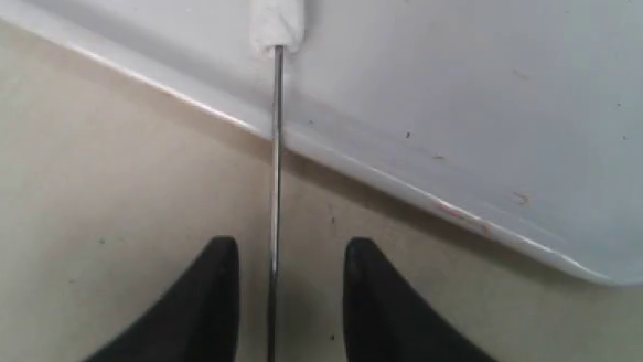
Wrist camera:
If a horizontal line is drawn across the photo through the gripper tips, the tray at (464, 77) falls above it.
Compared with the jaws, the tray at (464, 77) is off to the right.
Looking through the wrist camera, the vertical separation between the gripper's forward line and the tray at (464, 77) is 2.7 centimeters up.
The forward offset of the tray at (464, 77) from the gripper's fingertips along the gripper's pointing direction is 6.5 centimeters.
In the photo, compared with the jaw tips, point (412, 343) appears lower.
